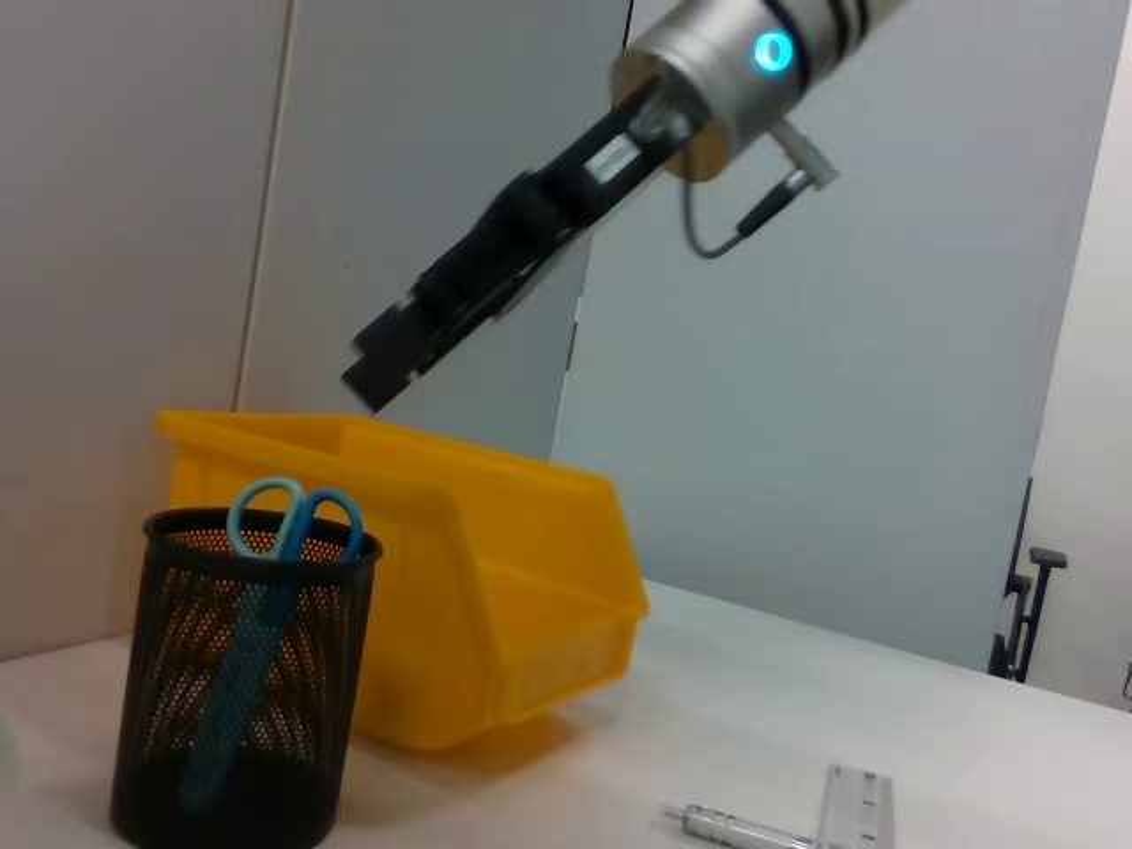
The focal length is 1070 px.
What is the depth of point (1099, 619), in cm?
238.9
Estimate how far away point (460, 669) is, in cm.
44.7
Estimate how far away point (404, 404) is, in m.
0.75
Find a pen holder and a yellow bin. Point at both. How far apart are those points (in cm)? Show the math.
Pen holder: pixel (244, 655), depth: about 35.5 cm
Yellow bin: pixel (508, 591), depth: about 57.7 cm
Offset in the image plane: about 7.8 cm
Depth offset = 57.7 - 35.5 = 22.2 cm
Total distance = sqrt(offset in the image plane^2 + depth offset^2) = sqrt(7.8^2 + 22.2^2) = 23.5 cm
